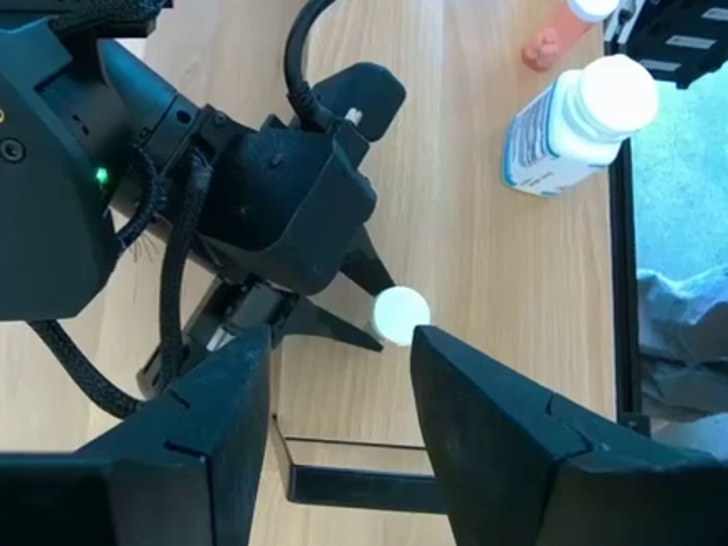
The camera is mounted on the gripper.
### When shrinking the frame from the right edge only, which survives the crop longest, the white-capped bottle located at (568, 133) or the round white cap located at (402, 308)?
the round white cap

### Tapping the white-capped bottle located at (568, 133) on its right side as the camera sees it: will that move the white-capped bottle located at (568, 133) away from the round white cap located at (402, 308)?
no

